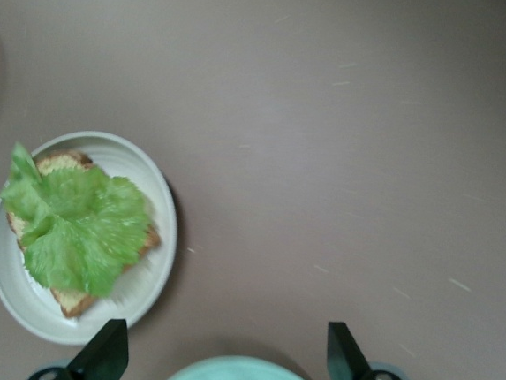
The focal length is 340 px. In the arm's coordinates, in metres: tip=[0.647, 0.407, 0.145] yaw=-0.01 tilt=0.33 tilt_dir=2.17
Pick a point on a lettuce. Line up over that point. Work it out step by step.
Lettuce: at (86, 218)
Where the gripper would land: (271, 294)
Offset right in the picture ≈ -0.172 m
Offset up in the picture ≈ 0.071 m
Picture right, in the arm's axes = (cos(yaw), sin(yaw)) = (cos(-0.01), sin(-0.01)) = (1.000, -0.010)
Picture up, in the arm's axes = (-sin(yaw), cos(yaw)) = (0.010, 1.000)
Move = offset right × picture right + offset up × picture up = -0.172 × (1.000, -0.010) + 0.071 × (0.010, 1.000) = (-0.171, 0.073) m
Target = tip + move = (0.647, 0.407) + (-0.171, 0.073) = (0.476, 0.480) m
Length of the move = √((-0.171)² + 0.073²) = 0.186 m
Lined up before the move (within 0.02 m)? 0.186 ≥ 0.02, so no
